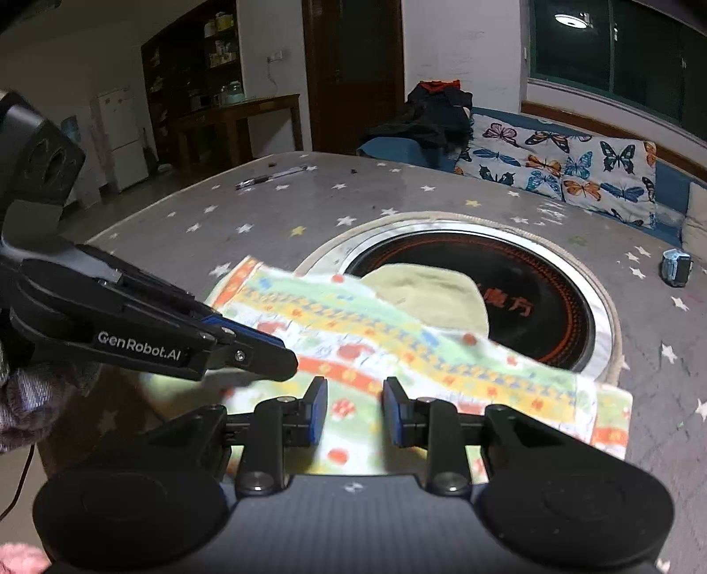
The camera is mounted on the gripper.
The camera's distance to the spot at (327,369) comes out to 18.4 cm.
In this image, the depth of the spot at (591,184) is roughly 131.0 cm.
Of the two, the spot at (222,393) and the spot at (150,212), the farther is the spot at (150,212).
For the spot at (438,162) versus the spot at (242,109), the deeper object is the spot at (242,109).
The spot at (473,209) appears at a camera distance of 41.7 cm.
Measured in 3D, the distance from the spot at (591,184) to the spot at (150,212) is 187.7 cm.
